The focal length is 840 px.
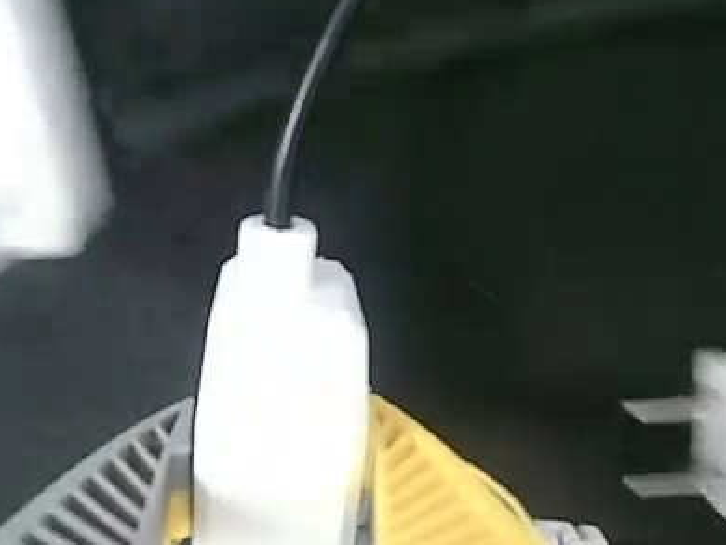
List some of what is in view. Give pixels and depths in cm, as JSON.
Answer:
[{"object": "white corded block", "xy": [278, 343], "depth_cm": 10.7}]

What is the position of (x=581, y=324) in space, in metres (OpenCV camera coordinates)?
(0.035, 0.009, 0.142)

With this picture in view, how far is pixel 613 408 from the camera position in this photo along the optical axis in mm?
146

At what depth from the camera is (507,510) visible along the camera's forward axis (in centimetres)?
10.2

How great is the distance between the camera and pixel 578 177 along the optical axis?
0.135 metres

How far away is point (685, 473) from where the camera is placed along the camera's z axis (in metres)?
0.149

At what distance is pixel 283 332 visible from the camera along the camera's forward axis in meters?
0.107

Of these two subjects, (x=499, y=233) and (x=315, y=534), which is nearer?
(x=315, y=534)

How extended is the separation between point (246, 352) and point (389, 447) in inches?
0.93

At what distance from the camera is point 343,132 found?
13.1 centimetres

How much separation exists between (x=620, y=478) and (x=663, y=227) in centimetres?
4.4

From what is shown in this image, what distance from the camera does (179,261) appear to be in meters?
0.136

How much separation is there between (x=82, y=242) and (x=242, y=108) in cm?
3.4

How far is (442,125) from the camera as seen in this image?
0.132m

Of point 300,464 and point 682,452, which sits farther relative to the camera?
point 682,452

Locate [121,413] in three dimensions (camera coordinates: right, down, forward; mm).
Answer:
(-42, 24, 142)

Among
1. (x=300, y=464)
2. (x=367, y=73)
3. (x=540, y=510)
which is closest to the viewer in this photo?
(x=300, y=464)
